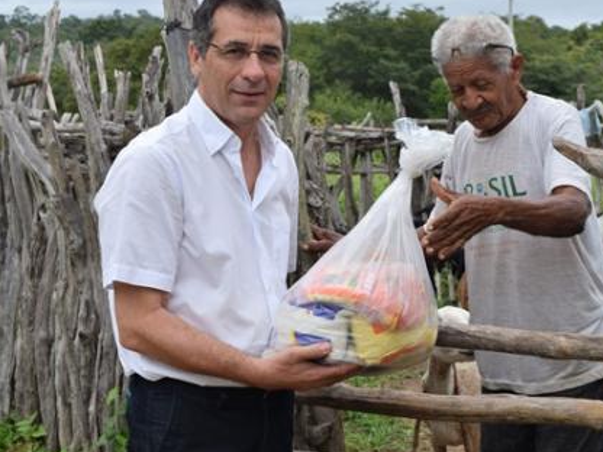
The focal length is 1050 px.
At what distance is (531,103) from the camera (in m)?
2.73

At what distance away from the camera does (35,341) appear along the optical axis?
17.8ft

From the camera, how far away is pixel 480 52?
262 cm

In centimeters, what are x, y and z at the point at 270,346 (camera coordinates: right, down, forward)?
(-7, 25, 222)

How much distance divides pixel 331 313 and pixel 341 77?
31.4 metres

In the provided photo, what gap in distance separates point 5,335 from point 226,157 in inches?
152

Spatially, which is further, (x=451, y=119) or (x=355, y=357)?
(x=451, y=119)

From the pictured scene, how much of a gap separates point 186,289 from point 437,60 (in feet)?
3.24

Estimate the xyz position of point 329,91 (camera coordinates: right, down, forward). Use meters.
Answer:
(0.82, -3.90, 30.58)

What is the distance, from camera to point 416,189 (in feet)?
31.8

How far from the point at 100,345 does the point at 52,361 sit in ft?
1.93

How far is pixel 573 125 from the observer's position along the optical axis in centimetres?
264

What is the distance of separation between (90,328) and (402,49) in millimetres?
29292

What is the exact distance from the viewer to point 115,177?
83.1 inches

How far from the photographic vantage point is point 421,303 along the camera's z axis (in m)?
2.23

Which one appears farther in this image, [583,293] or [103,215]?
[583,293]

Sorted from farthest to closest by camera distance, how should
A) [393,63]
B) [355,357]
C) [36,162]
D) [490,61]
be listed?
1. [393,63]
2. [36,162]
3. [490,61]
4. [355,357]

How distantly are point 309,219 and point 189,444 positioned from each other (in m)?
1.36

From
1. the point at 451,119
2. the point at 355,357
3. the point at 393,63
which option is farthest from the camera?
the point at 393,63

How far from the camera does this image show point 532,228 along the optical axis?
2430 millimetres

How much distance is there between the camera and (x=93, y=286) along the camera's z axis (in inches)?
192

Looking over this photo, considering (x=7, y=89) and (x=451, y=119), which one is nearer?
(x=7, y=89)

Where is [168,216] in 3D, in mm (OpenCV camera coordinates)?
(-262, -19, 2097)
